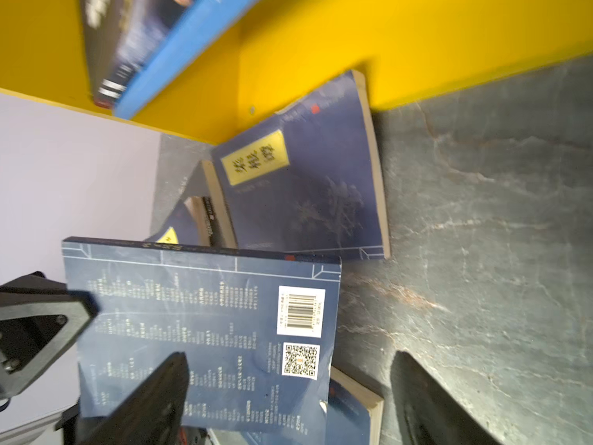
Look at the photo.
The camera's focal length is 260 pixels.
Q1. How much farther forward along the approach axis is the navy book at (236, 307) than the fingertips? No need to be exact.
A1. About 7 cm.

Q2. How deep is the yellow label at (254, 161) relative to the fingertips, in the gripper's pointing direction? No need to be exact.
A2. About 21 cm.

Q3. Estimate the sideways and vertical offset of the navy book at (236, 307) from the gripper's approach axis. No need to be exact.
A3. Left 3 cm; down 4 cm.

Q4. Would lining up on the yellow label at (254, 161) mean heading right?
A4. No.

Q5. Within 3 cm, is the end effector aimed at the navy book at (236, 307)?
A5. No.

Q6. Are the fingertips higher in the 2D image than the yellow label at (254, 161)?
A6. No.

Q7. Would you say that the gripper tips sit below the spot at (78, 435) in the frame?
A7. No.

